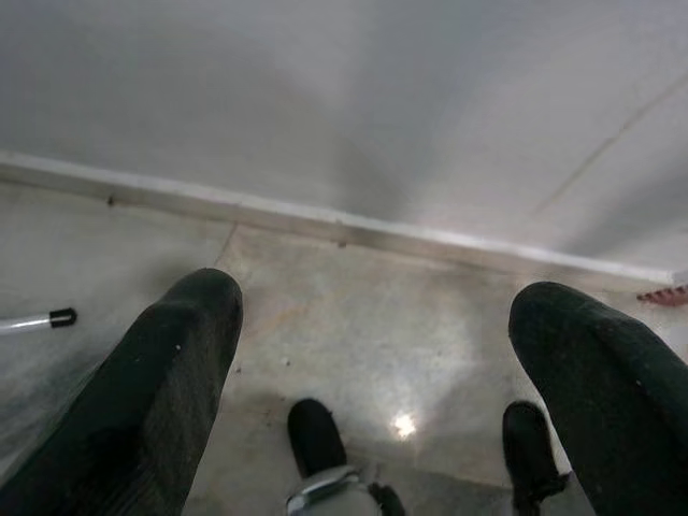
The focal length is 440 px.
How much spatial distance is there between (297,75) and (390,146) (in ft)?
0.407

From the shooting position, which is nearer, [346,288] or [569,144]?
[569,144]

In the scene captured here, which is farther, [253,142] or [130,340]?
[253,142]

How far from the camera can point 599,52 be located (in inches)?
11.57

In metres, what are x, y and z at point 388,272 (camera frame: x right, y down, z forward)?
(0.068, 0.028, 0.720)

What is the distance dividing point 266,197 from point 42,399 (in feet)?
1.494

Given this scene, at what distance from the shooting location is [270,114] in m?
0.430

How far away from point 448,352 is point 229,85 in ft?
1.659

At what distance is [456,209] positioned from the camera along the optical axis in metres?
0.563

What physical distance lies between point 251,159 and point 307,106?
5.82 inches

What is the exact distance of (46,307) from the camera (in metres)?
0.689

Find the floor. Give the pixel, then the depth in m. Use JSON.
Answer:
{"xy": [376, 324], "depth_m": 0.699}

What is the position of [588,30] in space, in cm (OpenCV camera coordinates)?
(15.5, -14.5, 27.9)

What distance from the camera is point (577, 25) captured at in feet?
0.907

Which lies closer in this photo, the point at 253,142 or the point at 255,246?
the point at 253,142

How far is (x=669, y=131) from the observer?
0.359 m

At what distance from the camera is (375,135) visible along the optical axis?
0.436 metres

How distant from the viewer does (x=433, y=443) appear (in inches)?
25.89
